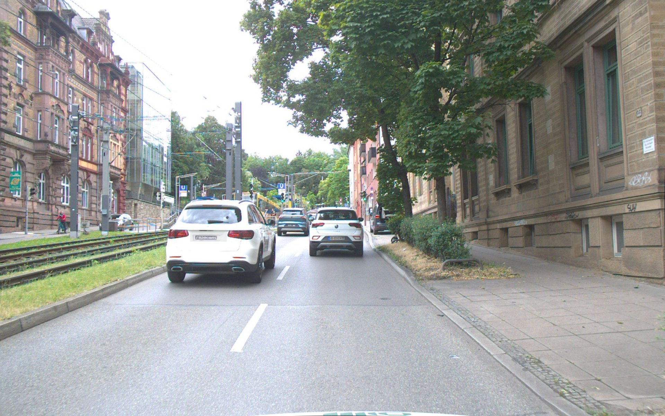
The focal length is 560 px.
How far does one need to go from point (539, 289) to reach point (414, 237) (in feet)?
23.3

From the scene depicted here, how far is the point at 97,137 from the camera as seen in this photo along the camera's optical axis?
2239 inches

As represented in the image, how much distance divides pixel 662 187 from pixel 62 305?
9510 millimetres

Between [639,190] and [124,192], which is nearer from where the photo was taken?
[639,190]

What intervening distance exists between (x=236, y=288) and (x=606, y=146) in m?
7.98

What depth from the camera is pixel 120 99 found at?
199ft

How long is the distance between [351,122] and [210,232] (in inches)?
556

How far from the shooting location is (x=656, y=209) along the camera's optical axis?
373 inches

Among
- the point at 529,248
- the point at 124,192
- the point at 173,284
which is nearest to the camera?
the point at 173,284

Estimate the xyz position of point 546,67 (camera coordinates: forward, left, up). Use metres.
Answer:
(14.12, -5.25, 3.30)

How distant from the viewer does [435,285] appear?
35.9ft

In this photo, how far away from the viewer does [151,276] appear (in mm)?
11921

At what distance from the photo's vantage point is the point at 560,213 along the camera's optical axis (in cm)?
1326

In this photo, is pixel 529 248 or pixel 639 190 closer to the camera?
pixel 639 190

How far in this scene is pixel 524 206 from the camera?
52.3ft

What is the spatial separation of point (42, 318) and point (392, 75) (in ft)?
31.7

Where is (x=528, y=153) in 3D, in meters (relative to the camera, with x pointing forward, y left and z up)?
(16.09, -5.47, 1.40)

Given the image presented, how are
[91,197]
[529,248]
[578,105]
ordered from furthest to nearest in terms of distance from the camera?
1. [91,197]
2. [529,248]
3. [578,105]

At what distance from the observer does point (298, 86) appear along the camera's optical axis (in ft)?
52.7

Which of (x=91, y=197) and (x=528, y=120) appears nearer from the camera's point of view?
(x=528, y=120)

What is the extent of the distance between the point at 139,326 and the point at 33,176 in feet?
140

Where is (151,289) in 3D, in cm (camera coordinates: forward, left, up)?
(1026, 341, -148)

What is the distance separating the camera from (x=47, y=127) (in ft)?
147
